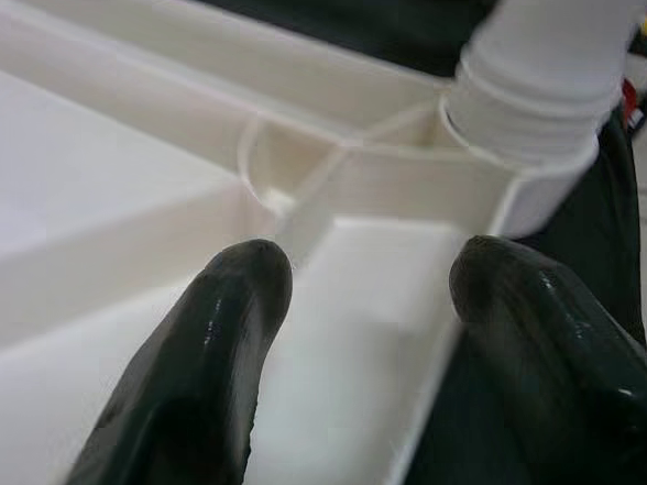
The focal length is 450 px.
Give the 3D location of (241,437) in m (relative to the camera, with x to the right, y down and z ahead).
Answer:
(-0.013, 0.030, 0.070)

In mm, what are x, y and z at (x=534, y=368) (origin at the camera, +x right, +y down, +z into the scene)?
(31, 19, 66)

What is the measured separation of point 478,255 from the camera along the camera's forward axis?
90 millimetres

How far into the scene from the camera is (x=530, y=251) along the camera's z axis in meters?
0.081

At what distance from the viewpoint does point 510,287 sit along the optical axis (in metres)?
0.077

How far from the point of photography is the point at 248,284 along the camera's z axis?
0.076 m

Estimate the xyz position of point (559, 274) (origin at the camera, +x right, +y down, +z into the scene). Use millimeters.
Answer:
(38, 5, 72)

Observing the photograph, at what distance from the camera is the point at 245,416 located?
0.243ft

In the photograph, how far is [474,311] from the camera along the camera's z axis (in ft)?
0.305

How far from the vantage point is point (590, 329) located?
0.203 ft

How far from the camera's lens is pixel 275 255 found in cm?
9.4

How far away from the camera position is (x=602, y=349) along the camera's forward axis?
0.195 feet
